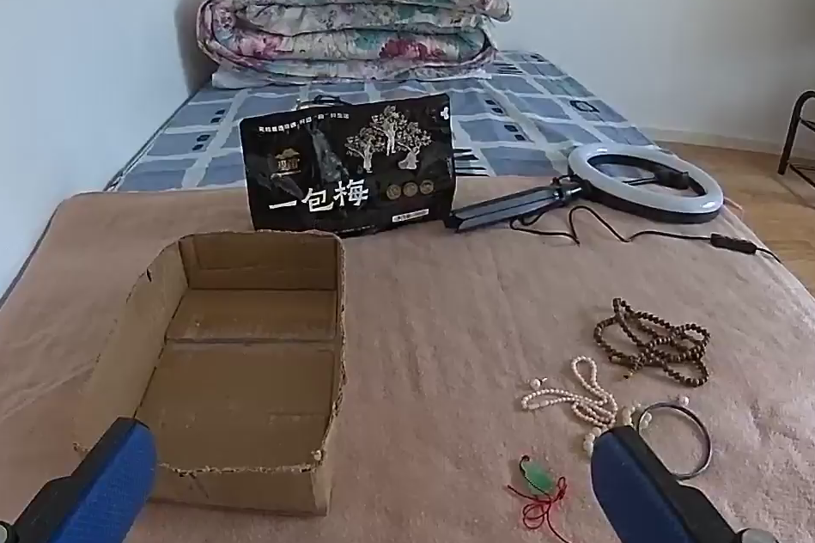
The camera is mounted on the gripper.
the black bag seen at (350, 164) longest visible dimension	23.7 centimetres
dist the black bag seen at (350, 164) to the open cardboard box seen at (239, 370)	26.3 centimetres
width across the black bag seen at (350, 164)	15.0 centimetres
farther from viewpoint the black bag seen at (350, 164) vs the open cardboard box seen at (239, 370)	the black bag
